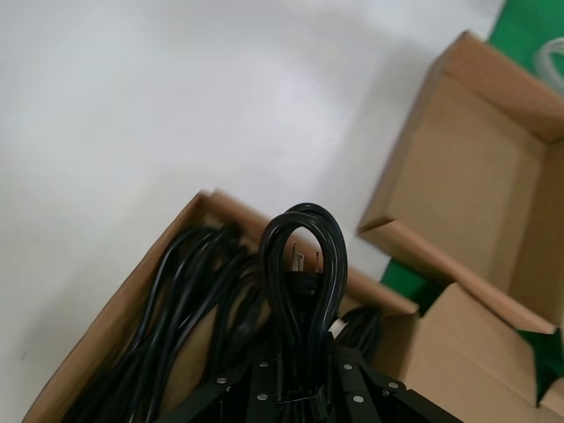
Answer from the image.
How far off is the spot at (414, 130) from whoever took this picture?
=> 32.1 centimeters
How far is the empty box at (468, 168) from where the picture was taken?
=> 37.4 centimeters
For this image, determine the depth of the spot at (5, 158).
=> 27.5 centimeters
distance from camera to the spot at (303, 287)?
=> 14.2 centimeters
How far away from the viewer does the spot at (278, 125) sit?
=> 33.7 centimeters
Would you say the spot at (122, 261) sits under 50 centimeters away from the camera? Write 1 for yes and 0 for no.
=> 1
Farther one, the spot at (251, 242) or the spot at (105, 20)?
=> The spot at (105, 20)
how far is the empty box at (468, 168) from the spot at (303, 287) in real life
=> 31.2 centimeters
